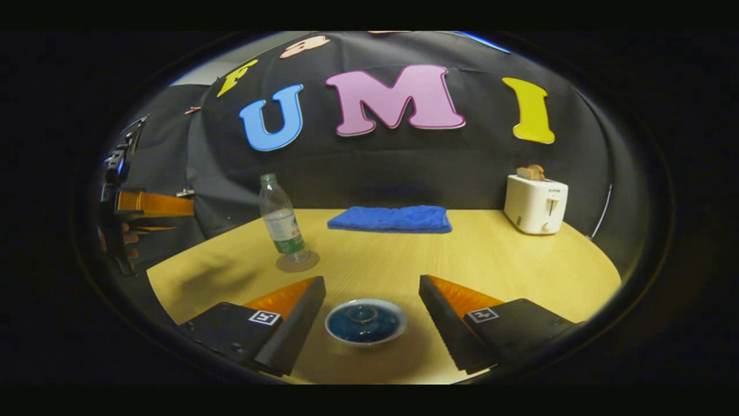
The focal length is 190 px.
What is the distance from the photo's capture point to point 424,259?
357 mm

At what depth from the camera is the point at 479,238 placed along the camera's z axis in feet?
1.303

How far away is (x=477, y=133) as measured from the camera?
0.424 metres

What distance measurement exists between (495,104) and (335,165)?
56.9cm

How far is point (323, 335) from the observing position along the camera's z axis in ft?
0.611

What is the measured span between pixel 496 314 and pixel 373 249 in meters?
0.368

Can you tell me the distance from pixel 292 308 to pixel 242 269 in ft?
1.271

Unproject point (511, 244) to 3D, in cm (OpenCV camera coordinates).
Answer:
(33.5, 8.4, 33.8)

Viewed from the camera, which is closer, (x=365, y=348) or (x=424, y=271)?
(x=365, y=348)

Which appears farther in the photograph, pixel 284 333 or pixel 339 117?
pixel 339 117

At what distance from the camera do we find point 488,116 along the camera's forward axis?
0.380 m

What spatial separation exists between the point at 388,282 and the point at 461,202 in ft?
1.429

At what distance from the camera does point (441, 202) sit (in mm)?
598

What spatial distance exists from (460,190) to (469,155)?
141mm

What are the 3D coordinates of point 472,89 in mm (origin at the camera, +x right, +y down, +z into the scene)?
(289, -396, 347)

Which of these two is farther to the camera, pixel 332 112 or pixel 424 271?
pixel 332 112

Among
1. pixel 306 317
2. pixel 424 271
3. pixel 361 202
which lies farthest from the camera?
pixel 361 202

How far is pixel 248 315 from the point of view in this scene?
6.6 centimetres

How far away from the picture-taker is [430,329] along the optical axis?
0.595 ft

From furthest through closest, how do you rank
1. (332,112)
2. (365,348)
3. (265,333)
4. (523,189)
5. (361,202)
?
1. (361,202)
2. (332,112)
3. (523,189)
4. (365,348)
5. (265,333)

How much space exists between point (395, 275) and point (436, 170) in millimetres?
388

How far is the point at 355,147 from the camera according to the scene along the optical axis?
0.550m

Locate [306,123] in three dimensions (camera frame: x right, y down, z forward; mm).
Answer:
(-216, -345, 531)
